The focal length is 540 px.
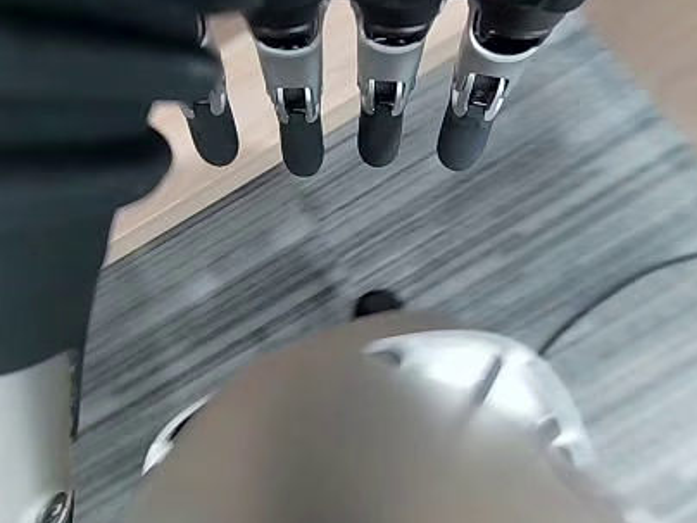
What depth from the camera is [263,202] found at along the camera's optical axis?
621mm

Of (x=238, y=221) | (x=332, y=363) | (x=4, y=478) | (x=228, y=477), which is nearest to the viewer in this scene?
(x=4, y=478)

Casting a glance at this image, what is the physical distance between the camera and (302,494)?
4.47 inches

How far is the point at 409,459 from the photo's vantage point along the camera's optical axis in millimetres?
121

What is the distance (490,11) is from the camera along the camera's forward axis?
12.2cm

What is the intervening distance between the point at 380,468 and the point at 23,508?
76 millimetres

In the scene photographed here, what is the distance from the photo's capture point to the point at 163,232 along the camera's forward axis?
2.001 ft

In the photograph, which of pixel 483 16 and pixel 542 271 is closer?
pixel 483 16

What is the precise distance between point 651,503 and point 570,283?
256 mm

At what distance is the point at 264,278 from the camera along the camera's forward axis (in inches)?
24.33

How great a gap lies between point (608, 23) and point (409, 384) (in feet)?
1.888

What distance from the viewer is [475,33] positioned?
139mm

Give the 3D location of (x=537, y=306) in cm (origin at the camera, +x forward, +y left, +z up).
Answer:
(63.7, -20.5, -5.0)

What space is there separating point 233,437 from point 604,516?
8.3 cm

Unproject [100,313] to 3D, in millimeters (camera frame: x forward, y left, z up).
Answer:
(604, 288, -60)

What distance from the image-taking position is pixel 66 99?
0.044 m

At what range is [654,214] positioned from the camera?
649 mm

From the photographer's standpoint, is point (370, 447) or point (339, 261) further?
point (339, 261)

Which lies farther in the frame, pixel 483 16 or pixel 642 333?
pixel 642 333

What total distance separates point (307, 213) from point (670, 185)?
15.49 inches

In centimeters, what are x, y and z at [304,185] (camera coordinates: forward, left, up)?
(62.5, 5.2, 8.7)

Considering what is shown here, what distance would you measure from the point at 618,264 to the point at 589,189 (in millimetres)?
89

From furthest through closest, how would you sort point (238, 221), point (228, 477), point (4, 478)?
1. point (238, 221)
2. point (228, 477)
3. point (4, 478)
